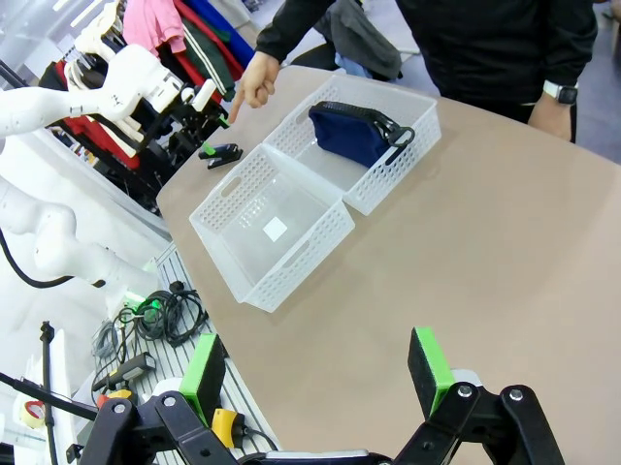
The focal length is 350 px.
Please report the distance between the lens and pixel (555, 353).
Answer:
30 cm
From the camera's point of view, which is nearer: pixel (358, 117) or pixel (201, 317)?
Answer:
Pixel (358, 117)
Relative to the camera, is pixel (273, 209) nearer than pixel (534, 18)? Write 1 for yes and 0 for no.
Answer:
0
